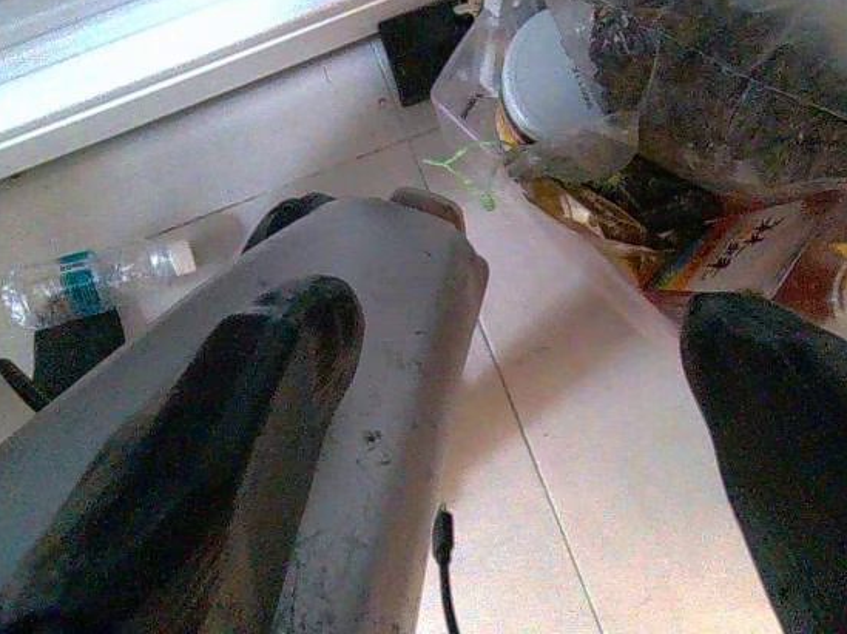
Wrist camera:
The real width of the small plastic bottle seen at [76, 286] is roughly 5 cm.
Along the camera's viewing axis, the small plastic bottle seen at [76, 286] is 52 cm out.
